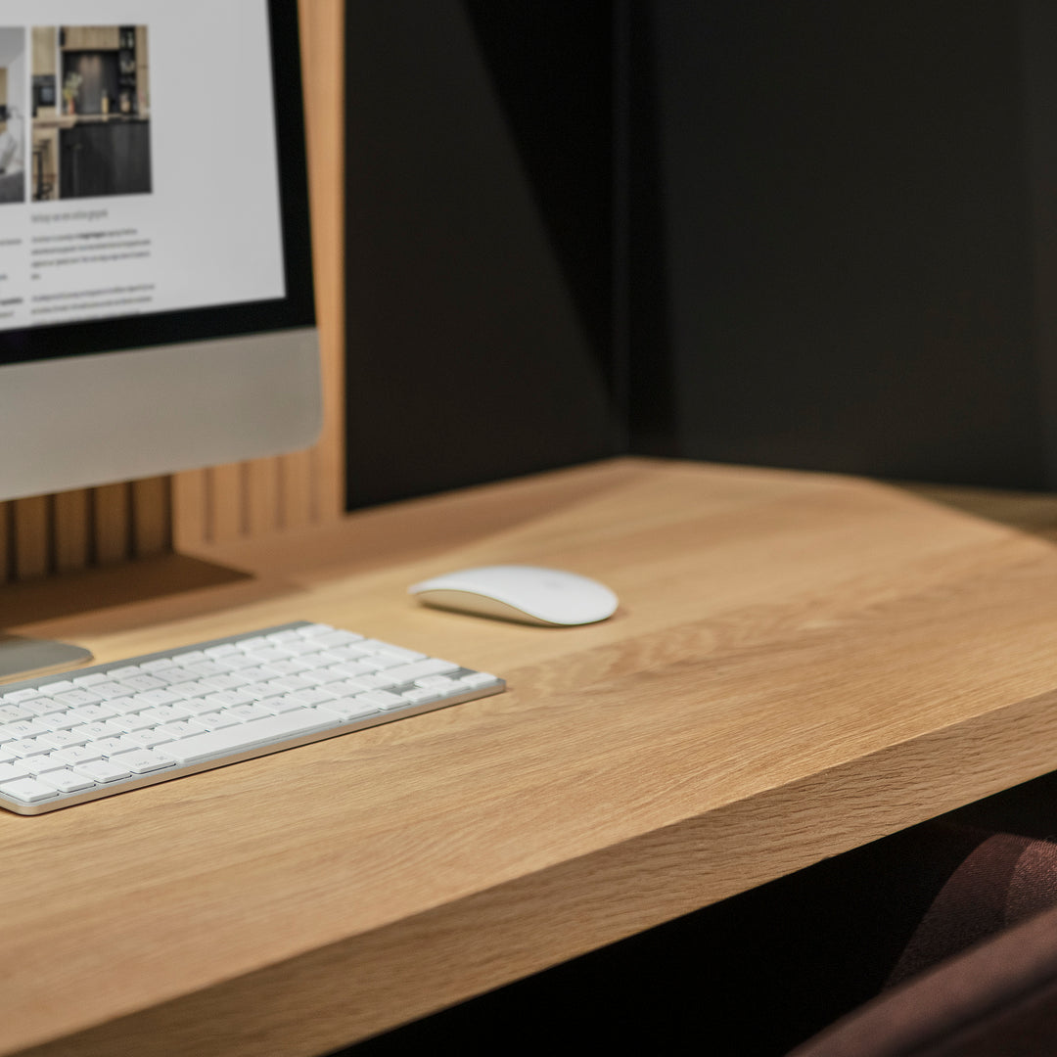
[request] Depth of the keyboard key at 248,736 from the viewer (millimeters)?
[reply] 956 millimetres
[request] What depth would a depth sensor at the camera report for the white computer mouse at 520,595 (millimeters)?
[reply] 1145 millimetres
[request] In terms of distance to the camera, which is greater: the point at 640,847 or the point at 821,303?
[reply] the point at 821,303
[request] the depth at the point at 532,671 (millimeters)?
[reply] 1065 millimetres
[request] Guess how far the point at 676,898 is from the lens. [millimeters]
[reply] 886 millimetres
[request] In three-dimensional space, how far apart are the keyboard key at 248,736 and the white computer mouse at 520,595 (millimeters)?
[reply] 227 millimetres
